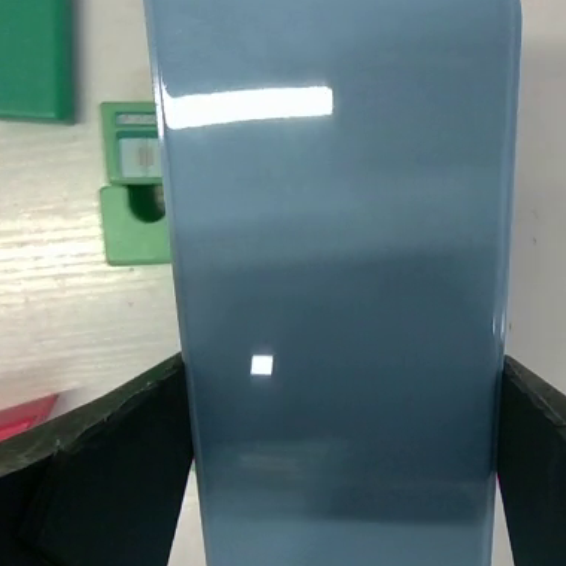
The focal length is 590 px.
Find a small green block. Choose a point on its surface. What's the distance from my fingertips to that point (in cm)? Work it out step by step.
Where the fingertips would meet: at (344, 367), depth ≈ 14.9 cm
Small green block: at (131, 136), depth ≈ 21.0 cm
Forward = object depth - fingertip depth = 21.0 - 14.9 = 6.1 cm
Right of the fingertips ≈ -7.9 cm
Down from the fingertips ≈ -7.5 cm
Straight-line distance = √(forward² + right² + down²) = √(6.1² + (-7.9)² + (-7.5)²) = 12.5 cm
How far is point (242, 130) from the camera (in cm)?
11.3
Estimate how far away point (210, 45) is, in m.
0.11
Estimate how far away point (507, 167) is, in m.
0.11
